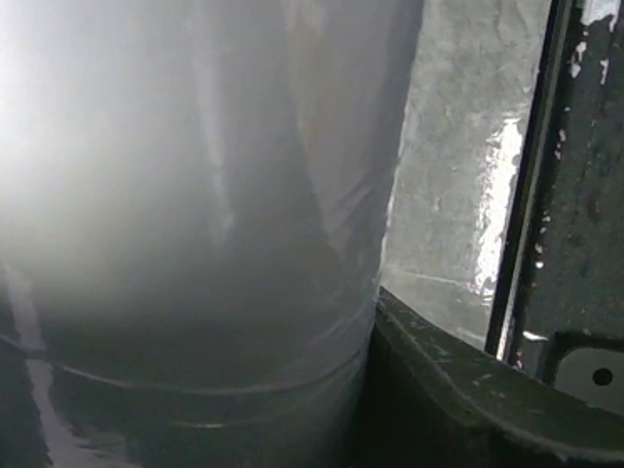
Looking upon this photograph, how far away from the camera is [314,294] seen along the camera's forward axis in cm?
7.2

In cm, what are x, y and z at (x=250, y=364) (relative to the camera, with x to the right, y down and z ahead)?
(-0.6, 1.3, 7.3)

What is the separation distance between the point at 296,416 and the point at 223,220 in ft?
0.11

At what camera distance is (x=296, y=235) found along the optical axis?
0.213ft

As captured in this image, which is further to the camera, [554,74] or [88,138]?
[554,74]

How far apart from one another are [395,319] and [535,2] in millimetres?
163

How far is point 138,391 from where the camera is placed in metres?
0.07

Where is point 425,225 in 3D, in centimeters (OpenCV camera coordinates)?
(3.8, -0.3, 25.6)

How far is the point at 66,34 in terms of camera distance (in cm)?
4.7

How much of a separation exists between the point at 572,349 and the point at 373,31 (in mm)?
223

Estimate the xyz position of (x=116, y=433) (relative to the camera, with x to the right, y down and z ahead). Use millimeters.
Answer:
(-21, 21, 75)

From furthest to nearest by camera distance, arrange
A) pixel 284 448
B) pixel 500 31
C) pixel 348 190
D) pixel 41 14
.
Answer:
pixel 500 31 → pixel 284 448 → pixel 348 190 → pixel 41 14

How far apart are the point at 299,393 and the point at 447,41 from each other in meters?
0.19

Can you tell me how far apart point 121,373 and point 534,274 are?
0.21m

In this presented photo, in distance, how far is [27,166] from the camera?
0.172 ft

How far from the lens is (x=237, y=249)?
6.2cm

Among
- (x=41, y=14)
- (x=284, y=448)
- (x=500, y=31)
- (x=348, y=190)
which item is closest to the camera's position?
(x=41, y=14)

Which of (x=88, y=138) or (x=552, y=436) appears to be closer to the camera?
(x=88, y=138)

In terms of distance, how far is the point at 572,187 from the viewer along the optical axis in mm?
252

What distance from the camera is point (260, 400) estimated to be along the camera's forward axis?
78 millimetres

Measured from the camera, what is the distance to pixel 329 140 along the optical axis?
62mm

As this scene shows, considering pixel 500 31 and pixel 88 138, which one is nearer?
pixel 88 138

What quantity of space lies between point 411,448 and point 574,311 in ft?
0.59
